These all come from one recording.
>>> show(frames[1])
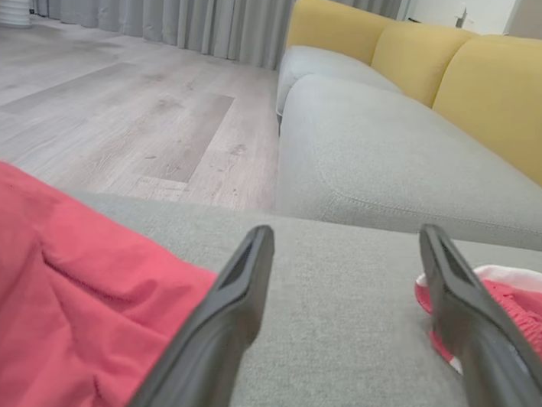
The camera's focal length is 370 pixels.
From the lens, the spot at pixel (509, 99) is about 98.1 centimetres away.
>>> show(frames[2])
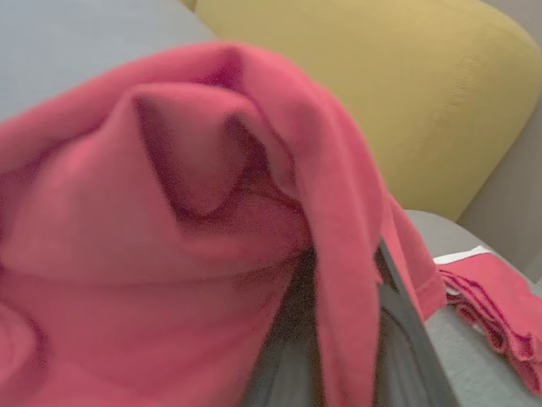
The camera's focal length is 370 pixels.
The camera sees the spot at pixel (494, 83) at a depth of 56.3 centimetres.
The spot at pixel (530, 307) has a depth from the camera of 34.9 centimetres.
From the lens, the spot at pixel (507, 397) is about 27.4 centimetres away.
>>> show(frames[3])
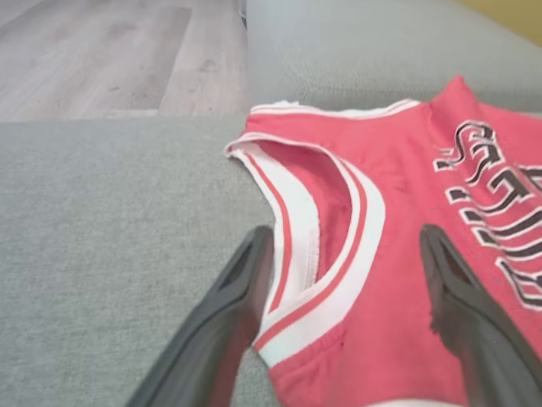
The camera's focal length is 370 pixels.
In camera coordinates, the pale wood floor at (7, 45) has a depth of 149.2 centimetres.
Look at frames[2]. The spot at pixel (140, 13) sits 89.6 centimetres from the camera.
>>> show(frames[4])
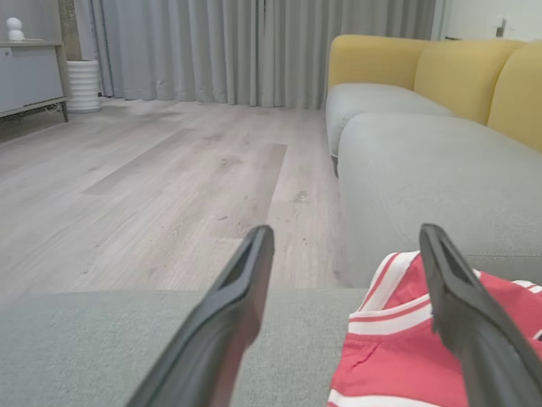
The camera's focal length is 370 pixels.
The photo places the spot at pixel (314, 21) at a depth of 318.2 centimetres.
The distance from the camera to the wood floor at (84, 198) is 150.8 centimetres.
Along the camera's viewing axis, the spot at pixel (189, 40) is 337.3 centimetres out.
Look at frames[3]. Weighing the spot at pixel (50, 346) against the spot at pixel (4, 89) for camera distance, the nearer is the spot at pixel (50, 346).
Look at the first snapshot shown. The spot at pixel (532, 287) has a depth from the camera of 25.4 centimetres.
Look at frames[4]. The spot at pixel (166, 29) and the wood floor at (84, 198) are 236.2 centimetres apart.
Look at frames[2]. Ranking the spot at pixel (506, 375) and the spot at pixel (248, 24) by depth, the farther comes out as the spot at pixel (248, 24).
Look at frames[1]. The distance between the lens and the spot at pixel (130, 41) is 304.5 centimetres.
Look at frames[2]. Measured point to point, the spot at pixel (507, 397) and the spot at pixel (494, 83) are 49.5 centimetres apart.
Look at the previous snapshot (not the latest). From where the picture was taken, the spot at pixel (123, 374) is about 14.0 centimetres away.
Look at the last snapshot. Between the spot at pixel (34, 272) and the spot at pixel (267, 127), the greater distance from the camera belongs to the spot at pixel (267, 127).
